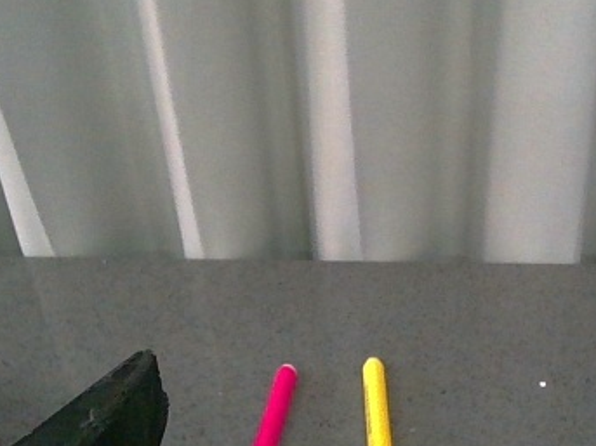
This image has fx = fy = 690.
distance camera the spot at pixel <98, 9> 631mm
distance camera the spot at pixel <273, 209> 701mm
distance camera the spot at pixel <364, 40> 557mm
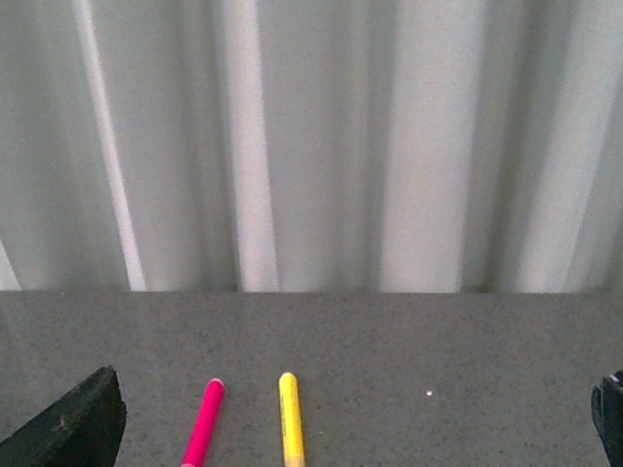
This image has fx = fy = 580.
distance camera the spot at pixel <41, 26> 579mm
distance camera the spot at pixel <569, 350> 564mm
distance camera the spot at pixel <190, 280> 703mm
